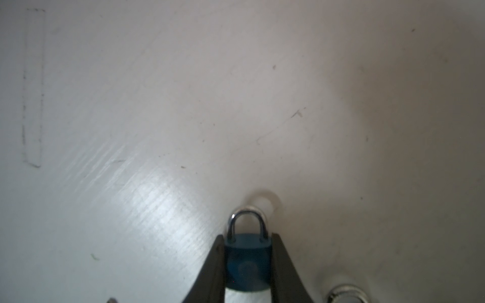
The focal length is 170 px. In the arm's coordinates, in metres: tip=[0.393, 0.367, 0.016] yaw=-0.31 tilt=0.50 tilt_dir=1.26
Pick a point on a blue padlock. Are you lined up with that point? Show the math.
Blue padlock: pixel (248, 247)
Going straight down, the gripper lands at: (246, 244)
Offset right in the picture ≈ 0.001 m
Offset up in the picture ≈ 0.004 m
Picture right, in the arm's axes = (cos(yaw), sin(yaw)) = (cos(-0.31), sin(-0.31)) = (0.952, -0.305)
Picture up, in the arm's axes = (-sin(yaw), cos(yaw)) = (0.305, 0.952)
Move = offset right × picture right + offset up × picture up = 0.001 × (0.952, -0.305) + 0.004 × (0.305, 0.952) = (0.002, 0.004) m
Goal = tip + move = (0.393, 0.367) + (0.002, 0.004) = (0.395, 0.371) m
Distance to move = √(0.002² + 0.004²) = 0.004 m
Lined up (within 0.02 m)? 0.004 < 0.02, so yes
